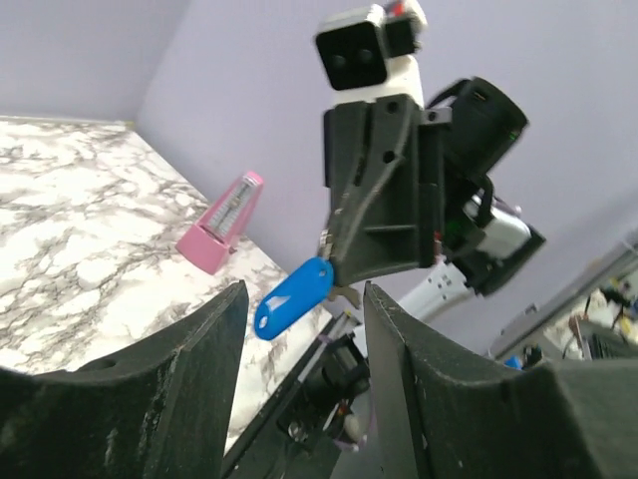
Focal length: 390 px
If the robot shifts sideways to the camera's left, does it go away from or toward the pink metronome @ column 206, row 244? toward
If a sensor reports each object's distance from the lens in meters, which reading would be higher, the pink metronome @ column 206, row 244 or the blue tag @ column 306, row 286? the pink metronome
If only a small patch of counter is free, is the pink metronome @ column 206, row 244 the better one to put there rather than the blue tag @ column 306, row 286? no
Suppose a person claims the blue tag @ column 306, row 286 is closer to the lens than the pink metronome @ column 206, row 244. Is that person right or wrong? right
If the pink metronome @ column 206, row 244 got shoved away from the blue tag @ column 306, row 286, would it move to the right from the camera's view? no
